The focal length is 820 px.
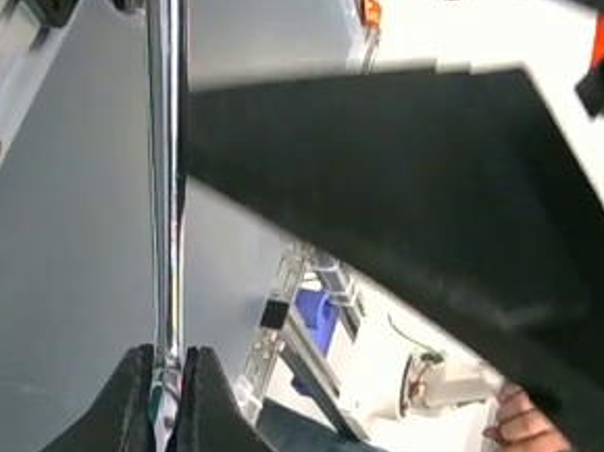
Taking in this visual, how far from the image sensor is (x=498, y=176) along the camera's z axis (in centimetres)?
14.6

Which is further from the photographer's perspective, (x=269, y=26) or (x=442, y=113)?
(x=269, y=26)

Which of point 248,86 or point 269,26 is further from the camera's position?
point 269,26

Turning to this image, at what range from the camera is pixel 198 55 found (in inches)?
24.96

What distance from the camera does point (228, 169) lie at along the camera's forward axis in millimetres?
129

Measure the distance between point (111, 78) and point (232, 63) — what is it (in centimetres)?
17.2

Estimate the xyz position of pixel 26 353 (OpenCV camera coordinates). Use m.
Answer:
(-0.168, 0.077, 0.481)

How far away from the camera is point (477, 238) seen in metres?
0.139

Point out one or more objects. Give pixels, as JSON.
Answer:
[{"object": "slim silver ring-handled instrument", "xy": [163, 71]}]

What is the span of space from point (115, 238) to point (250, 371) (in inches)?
11.79

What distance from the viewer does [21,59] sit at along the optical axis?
0.449 meters

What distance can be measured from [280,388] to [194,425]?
892mm

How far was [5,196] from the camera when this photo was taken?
44.8cm

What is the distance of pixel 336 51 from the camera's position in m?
0.930

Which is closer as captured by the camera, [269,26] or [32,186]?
[32,186]

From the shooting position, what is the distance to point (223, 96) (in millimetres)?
135

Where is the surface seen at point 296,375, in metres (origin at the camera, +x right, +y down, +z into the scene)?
(-0.007, 0.173, 0.944)

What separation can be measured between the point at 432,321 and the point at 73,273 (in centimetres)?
41.4
